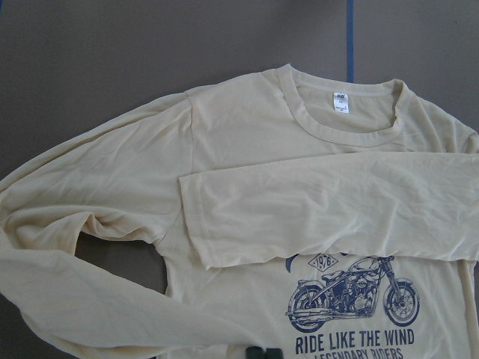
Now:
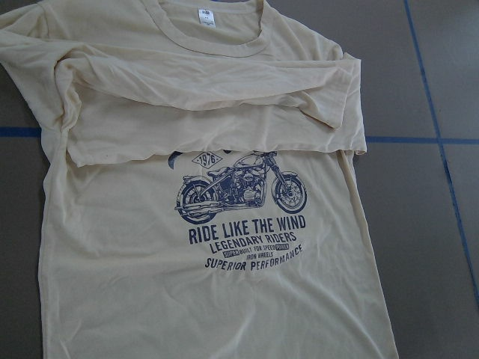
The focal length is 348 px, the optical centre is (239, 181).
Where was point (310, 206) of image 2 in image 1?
[421, 320]
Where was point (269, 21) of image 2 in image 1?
[404, 106]
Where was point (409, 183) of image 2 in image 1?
out of view
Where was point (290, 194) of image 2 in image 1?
[402, 304]
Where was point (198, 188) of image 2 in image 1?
[311, 294]
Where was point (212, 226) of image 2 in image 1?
[319, 336]
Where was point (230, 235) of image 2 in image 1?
[336, 347]
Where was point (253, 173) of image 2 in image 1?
[367, 279]
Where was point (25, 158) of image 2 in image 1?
[157, 254]
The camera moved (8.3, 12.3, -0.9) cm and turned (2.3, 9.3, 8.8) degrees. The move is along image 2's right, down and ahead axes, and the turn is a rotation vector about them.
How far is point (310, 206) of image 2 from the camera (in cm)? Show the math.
Same point in image 1: (421, 320)
Lens distortion: small
With the camera's turn undone = (421, 320) rotated by (-2.3, -9.3, -8.8) degrees = (375, 302)
Parallax in y = 302 − 206 = 96 px
Pixels from centre = 302 − 181 = 121 px
Depth = (focal length × move down − pixels from centre × move ahead) / parallax = (348 × 12.3 − 121 × (-0.9)) / 96 = (4280.4 − (-108.9)) / 96 = 4389.3 / 96 = 45.7 cm
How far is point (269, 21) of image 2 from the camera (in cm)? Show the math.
Same point in image 1: (404, 106)
Lens distortion: small
With the camera's turn undone = (404, 106) rotated by (-2.3, -9.3, -8.8) degrees = (327, 106)
Parallax in y = 106 − 21 = 85 px
Pixels from centre = 106 − 181 = -75 px
Depth = (focal length × move down − pixels from centre × move ahead) / parallax = (348 × 12.3 − (-75) × (-0.9)) / 85 = (4280.4 − 67.5) / 85 = 4212.9 / 85 = 49.6 cm
